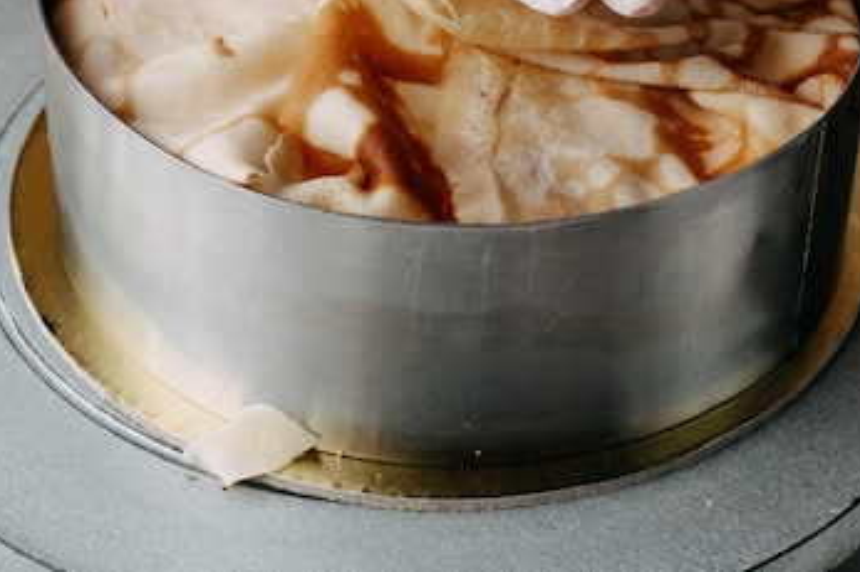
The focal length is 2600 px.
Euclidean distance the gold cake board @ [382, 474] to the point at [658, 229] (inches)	4.1
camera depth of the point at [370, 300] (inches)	26.0
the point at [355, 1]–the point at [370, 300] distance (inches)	3.9
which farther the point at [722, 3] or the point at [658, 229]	point at [722, 3]
